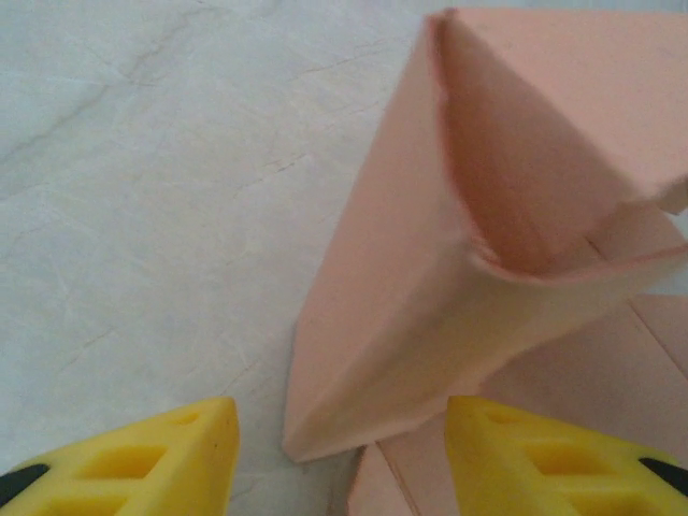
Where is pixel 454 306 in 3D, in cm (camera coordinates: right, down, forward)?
(1.5, 0.6, 5.5)

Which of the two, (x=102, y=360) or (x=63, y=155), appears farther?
(x=63, y=155)

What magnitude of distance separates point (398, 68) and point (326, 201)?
0.360ft

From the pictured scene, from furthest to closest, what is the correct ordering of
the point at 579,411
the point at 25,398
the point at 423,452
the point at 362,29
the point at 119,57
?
the point at 362,29, the point at 119,57, the point at 579,411, the point at 423,452, the point at 25,398

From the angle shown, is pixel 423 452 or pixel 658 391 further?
pixel 658 391

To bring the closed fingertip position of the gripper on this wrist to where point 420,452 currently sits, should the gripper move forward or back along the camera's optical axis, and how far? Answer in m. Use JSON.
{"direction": "forward", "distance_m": 0.035}

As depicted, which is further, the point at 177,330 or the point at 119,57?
the point at 119,57

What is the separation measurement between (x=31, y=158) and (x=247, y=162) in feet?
0.237

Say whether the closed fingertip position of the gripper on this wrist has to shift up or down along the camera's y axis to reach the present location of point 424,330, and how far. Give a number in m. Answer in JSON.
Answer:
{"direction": "up", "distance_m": 0.025}

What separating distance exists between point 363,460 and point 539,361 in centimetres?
7.8

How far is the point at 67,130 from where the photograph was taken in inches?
5.90

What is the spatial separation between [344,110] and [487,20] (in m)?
0.146

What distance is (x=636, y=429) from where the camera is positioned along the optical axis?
15.4 centimetres

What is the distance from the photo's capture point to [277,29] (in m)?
0.217

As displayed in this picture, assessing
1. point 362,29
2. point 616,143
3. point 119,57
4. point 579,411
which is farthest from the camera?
point 362,29

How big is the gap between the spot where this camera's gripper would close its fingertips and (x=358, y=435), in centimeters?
2.3

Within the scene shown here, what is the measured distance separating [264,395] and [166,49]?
0.156 meters

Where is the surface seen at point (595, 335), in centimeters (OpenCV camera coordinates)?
(10.5, 3.1, 17.1)

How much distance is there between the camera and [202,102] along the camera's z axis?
0.576 feet

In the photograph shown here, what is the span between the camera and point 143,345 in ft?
0.398

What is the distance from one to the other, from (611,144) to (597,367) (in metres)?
0.146

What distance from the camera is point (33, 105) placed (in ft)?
0.495

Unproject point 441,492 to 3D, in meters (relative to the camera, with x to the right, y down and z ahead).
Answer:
(0.030, 0.069, 0.123)

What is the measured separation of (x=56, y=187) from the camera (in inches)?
5.42

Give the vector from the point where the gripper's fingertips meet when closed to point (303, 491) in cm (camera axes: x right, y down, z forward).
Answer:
(-1.0, 2.8, 2.2)

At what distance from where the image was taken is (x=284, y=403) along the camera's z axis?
0.125m

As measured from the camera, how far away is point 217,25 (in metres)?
0.204
